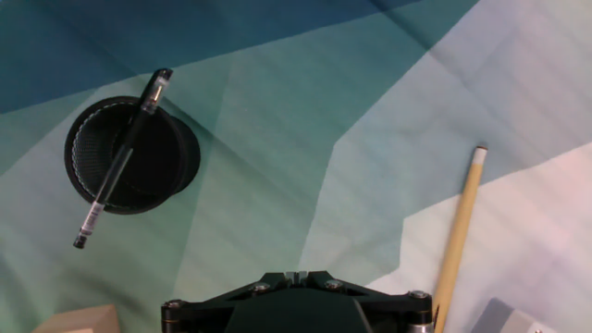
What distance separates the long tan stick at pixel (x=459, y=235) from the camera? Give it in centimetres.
About 44 centimetres.
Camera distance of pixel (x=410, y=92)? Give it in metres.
About 0.44 metres.
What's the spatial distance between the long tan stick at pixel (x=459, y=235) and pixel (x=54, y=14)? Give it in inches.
About 18 inches.
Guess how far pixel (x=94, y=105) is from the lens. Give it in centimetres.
About 32 centimetres.
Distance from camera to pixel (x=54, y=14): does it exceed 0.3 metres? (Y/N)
Y.
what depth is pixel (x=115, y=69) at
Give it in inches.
About 16 inches.
